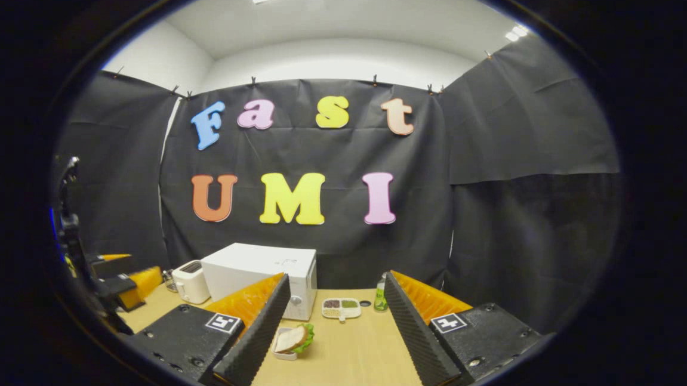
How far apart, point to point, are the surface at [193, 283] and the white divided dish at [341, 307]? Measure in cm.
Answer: approx. 62.7 cm
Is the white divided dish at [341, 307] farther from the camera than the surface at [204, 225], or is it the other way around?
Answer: the surface at [204, 225]
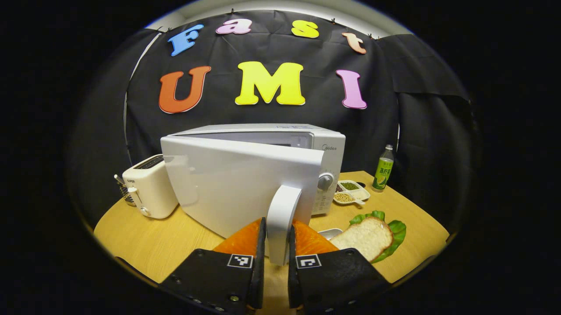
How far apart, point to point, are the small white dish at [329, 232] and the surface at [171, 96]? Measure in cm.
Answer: approx. 86.7 cm
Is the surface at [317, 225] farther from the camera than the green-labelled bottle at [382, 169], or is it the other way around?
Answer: the green-labelled bottle at [382, 169]
